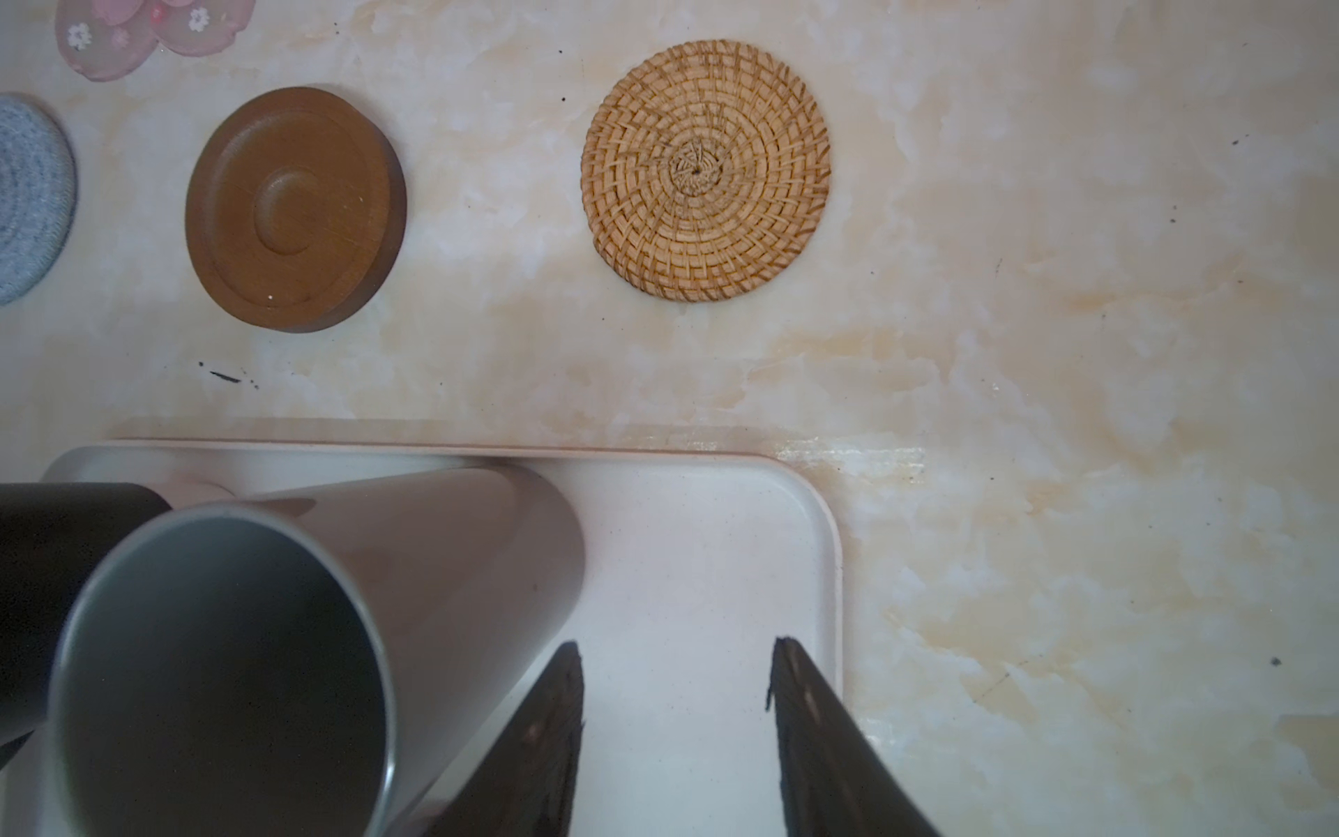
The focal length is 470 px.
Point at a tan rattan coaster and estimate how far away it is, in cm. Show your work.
Location: (704, 158)
Endpoints: (697, 42), (713, 299)
Size in the image = sqrt((713 - 697)**2 + (299 - 42)**2) = 257 px
Real size ~ 10.7 cm
Distance from the camera = focal length * real size / size in the image = 470 * 10.7 / 257 = 19.6 cm
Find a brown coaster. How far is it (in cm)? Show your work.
Location: (295, 196)
Endpoints: (257, 325), (334, 95)
Size in the image = sqrt((334 - 257)**2 + (325 - 95)**2) = 243 px
Real size ~ 10.7 cm
Distance from the camera = focal length * real size / size in the image = 470 * 10.7 / 243 = 20.7 cm
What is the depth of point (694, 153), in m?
0.202
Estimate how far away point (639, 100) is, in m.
0.207
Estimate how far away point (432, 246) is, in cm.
22.2
